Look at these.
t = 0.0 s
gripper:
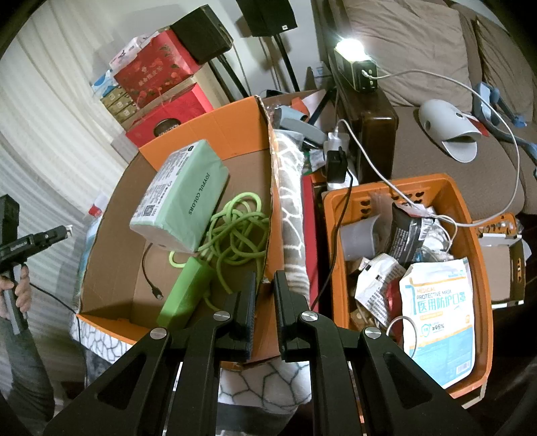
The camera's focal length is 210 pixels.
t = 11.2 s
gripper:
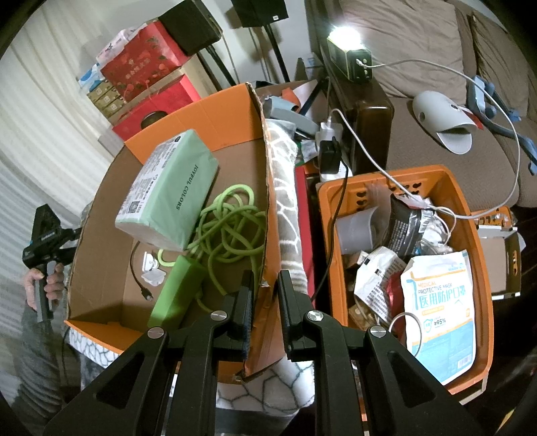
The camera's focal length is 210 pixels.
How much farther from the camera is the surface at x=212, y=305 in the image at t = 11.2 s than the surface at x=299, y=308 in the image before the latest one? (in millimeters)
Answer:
109 mm
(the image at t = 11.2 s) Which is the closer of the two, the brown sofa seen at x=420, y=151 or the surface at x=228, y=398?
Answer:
The surface at x=228, y=398
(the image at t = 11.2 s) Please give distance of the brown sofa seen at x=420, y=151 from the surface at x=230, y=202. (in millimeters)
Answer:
487 mm
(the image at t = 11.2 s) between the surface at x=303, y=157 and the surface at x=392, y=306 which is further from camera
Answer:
The surface at x=303, y=157
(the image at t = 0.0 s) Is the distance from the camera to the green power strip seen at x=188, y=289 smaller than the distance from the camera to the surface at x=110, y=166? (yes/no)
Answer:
Yes
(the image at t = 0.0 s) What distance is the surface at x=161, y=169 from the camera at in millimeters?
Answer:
254 mm
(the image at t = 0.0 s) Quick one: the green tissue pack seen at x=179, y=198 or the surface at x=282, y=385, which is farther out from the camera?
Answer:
The green tissue pack seen at x=179, y=198
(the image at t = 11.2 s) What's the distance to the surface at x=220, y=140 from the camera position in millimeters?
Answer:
300 mm
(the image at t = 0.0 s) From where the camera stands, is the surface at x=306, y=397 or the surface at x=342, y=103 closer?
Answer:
The surface at x=306, y=397
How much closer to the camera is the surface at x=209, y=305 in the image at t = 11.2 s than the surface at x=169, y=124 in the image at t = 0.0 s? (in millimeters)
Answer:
418 mm
